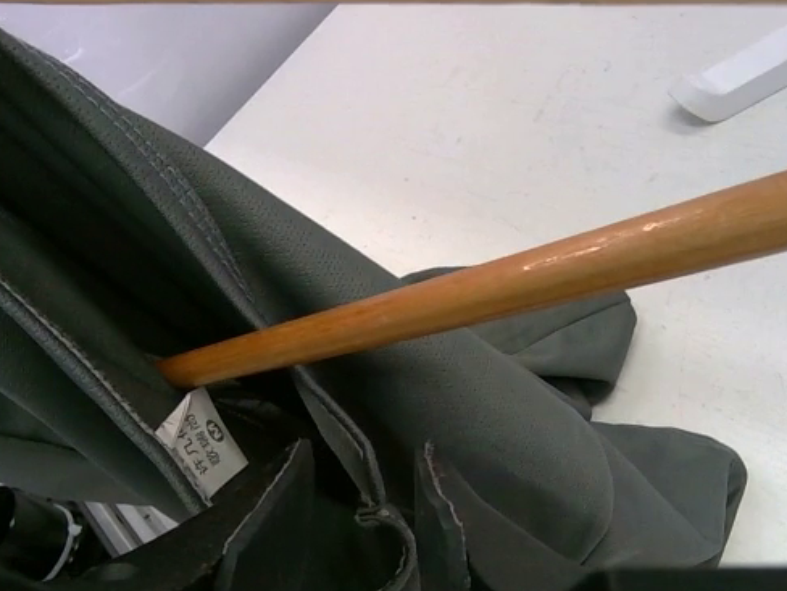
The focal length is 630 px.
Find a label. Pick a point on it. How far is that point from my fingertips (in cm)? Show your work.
Where the fingertips would meet: pixel (362, 459), depth ≈ 14.9 cm
Label: pixel (199, 441), depth ≈ 14.4 cm
Forward = object depth - fingertip depth = 14.4 - 14.9 = -0.5 cm
Right of the fingertips ≈ -3.7 cm
Down from the fingertips ≈ -0.5 cm
Distance = √(forward² + right² + down²) = √((-0.5)² + (-3.7)² + (-0.5)²) = 3.8 cm
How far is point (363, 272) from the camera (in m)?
0.152
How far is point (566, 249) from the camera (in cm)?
9.5
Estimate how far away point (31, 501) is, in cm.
42.7
